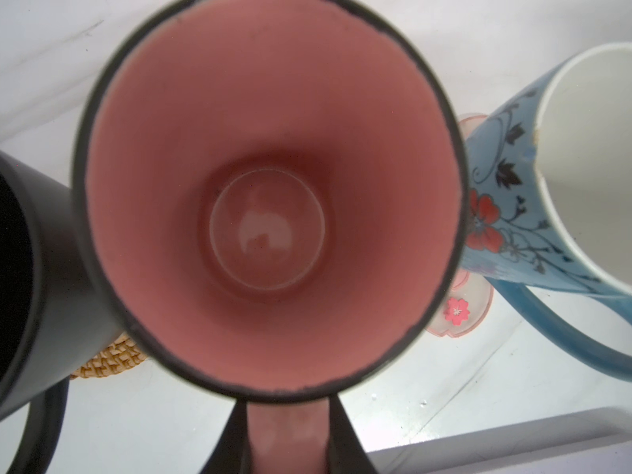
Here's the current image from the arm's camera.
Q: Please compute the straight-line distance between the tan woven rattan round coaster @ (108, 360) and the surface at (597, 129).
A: My estimate is 272 millimetres.
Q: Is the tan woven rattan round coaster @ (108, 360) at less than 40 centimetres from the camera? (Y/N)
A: Y
